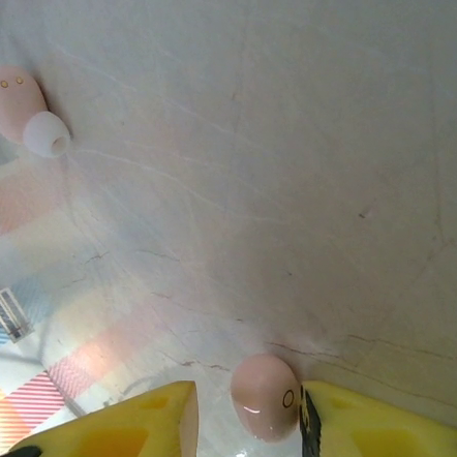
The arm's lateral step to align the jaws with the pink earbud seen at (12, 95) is 6.4 cm to the left.
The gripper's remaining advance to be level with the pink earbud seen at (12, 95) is 4.9 cm.
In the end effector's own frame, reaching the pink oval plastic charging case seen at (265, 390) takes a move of 0.4 cm to the right, 0.4 cm up and 0.1 cm back.
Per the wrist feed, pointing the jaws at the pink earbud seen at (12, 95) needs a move up.
